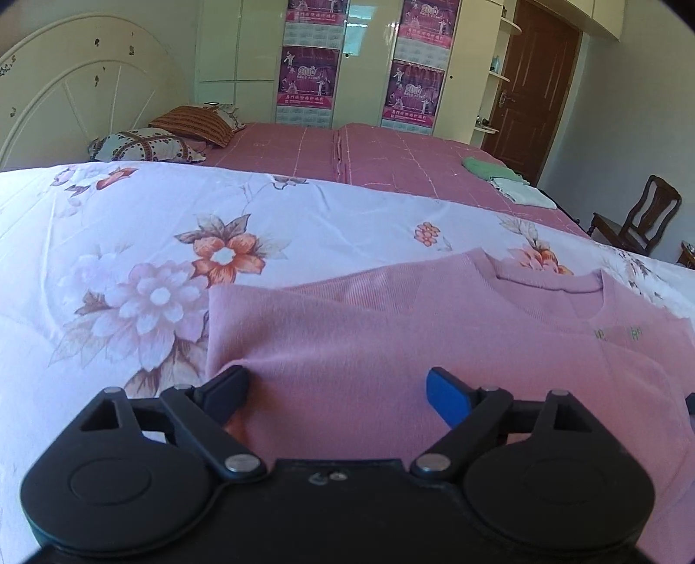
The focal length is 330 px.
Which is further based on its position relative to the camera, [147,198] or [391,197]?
[391,197]

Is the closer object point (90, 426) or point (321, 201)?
point (90, 426)

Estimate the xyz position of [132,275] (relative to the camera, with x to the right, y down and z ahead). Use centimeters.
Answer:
(-14.0, -1.3, 18.6)

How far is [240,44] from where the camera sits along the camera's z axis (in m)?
1.595

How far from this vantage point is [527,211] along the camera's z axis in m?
1.028

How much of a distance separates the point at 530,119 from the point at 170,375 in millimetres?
3429

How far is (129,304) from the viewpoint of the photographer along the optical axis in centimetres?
16.9

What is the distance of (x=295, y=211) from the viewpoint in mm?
267

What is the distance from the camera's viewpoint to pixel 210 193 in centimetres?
27.1

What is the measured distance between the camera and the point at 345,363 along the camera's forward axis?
159 mm

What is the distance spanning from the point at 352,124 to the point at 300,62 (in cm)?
70.2

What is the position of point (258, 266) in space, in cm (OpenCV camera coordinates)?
(-5.4, -2.0, 21.2)

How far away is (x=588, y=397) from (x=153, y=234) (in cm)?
32.7

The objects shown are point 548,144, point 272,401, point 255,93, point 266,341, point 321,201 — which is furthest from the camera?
point 548,144

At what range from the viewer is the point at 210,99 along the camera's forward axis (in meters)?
1.830

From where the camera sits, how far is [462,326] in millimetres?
192

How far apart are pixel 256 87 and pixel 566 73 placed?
2885 millimetres

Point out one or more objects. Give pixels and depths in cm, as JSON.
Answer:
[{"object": "floral quilt", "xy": [130, 243], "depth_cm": 20.8}]
